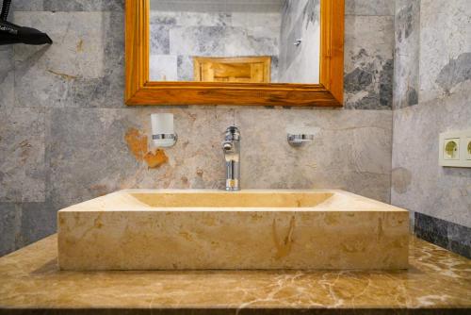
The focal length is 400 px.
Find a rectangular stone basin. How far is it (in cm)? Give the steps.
Location: (231, 232)
Endpoints: (58, 232), (406, 229)
Apparent span = sqrt((406 - 58)^2 + (232 - 229)^2) = 348 px
True span ≈ 64.0 cm
Distance from the camera = focal length * true span / apparent span = 400 * 64.0 / 348 = 73.6 cm
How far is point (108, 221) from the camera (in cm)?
72.3
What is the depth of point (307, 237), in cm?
72.9
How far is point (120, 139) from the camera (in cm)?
107.9
